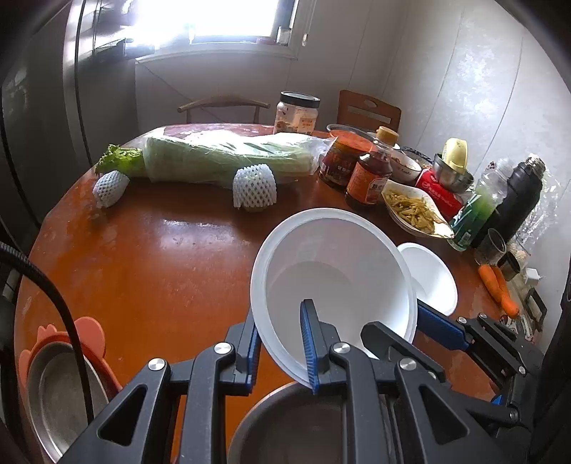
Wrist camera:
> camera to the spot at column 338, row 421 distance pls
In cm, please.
Its depth is about 15.1 cm.
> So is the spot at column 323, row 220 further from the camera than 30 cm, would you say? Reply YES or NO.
NO
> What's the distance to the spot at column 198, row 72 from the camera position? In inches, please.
32.9 in from the camera.
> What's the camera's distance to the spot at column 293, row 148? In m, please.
Somewhere near 0.323 m.
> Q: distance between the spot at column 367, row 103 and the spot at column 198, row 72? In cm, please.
Close to 96.0 cm.
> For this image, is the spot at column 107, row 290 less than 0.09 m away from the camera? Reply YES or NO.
NO
